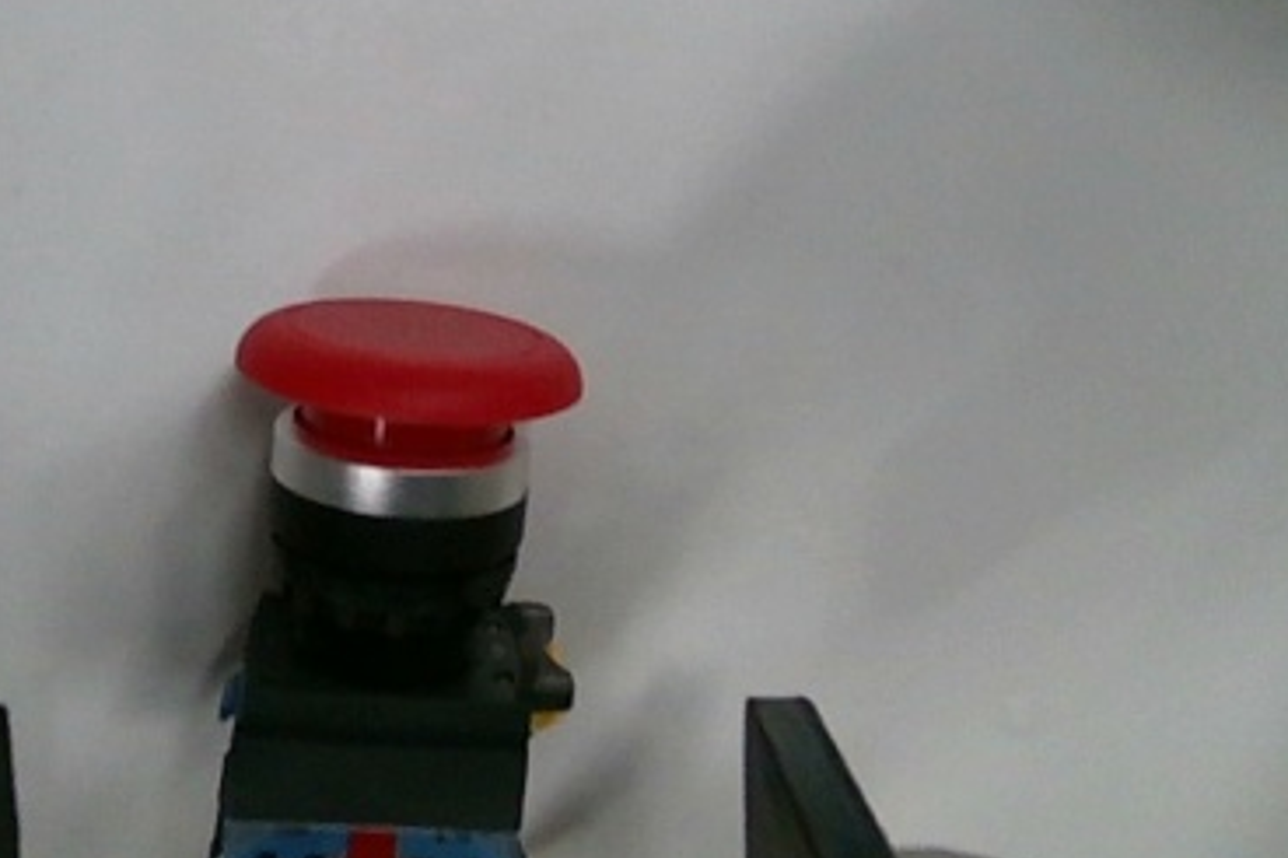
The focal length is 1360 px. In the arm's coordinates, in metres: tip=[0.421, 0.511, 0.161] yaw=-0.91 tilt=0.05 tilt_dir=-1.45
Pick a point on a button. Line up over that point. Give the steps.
Button: at (390, 625)
Going straight down, the gripper lands at: (377, 733)
Gap right in the image ≈ 0.002 m
Gap up in the image ≈ 0.019 m
Image right, in the arm's axes = (cos(yaw), sin(yaw)) = (cos(-0.91), sin(-0.91)) = (0.614, -0.790)
Image up, in the arm's axes = (-sin(yaw), cos(yaw)) = (0.790, 0.614)
Move = gap right × image right + gap up × image up = 0.002 × (0.614, -0.790) + 0.019 × (0.790, 0.614) = (0.016, 0.010) m
Target = tip + move = (0.421, 0.511) + (0.016, 0.010) = (0.437, 0.521) m
Distance to move = √(0.016² + 0.010²) = 0.019 m
Lined up already (within 0.02 m)? 0.019 < 0.02, so yes
